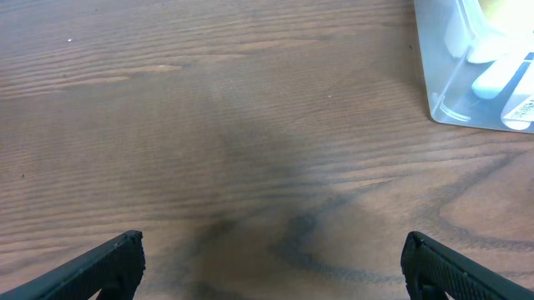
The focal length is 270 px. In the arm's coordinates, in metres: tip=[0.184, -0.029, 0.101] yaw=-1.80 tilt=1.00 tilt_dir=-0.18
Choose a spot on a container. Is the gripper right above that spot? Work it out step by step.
Container: at (476, 32)
Spot straight below the gripper: (277, 279)
Gap right in the image ≈ 0.128 m
Gap up in the image ≈ 0.130 m
Image right, in the arm's axes = (cos(yaw), sin(yaw)) = (cos(-1.80), sin(-1.80)) = (-0.227, -0.974)
Image up, in the arm's axes = (-sin(yaw), cos(yaw)) = (0.974, -0.227)
Move = gap right × image right + gap up × image up = 0.128 × (-0.227, -0.974) + 0.130 × (0.974, -0.227) = (0.098, -0.154) m
Goal = tip + move = (0.184, -0.029) + (0.098, -0.154) = (0.282, -0.183) m
Length of the move = √(0.098² + (-0.154)²) = 0.183 m
Lined up (within 0.02 m)? 0.183 ≥ 0.02, so no
